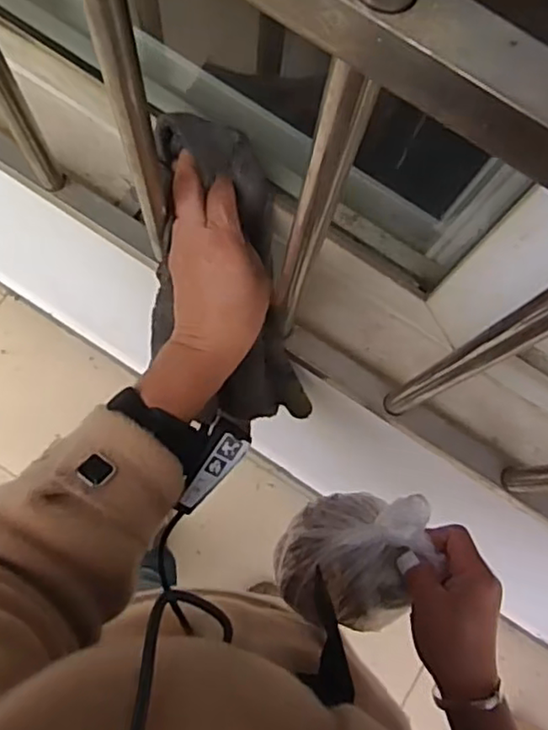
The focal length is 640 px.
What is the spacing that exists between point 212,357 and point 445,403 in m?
0.229

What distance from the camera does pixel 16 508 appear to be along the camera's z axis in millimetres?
385

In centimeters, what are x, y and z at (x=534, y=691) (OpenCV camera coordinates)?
(58.7, 73.5, 145.8)

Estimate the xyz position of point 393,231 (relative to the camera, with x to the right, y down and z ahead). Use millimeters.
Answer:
(106, -118, 563)

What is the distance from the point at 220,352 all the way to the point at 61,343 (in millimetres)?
1044

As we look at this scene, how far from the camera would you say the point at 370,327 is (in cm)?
57.5

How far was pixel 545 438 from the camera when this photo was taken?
0.554 metres

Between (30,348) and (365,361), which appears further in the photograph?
(30,348)

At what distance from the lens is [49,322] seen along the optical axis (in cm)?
142.0

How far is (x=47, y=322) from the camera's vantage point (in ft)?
4.664

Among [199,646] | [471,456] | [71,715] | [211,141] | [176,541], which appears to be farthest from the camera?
[176,541]

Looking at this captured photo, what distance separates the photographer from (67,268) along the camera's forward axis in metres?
1.393

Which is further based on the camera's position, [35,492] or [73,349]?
[73,349]

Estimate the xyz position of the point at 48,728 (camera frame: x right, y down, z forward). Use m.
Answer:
(-0.074, 0.119, 0.218)

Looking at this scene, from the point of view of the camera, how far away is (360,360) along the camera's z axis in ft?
1.847

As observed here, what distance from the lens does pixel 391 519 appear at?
50.7 cm

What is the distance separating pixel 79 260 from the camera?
1385mm

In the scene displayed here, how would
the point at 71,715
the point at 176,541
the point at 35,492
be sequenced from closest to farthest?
the point at 71,715
the point at 35,492
the point at 176,541

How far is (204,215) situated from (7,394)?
1112 mm

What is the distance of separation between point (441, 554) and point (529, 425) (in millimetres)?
145

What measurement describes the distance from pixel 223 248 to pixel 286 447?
1.021m

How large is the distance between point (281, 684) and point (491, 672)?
0.205 meters

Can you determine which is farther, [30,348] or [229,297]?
[30,348]
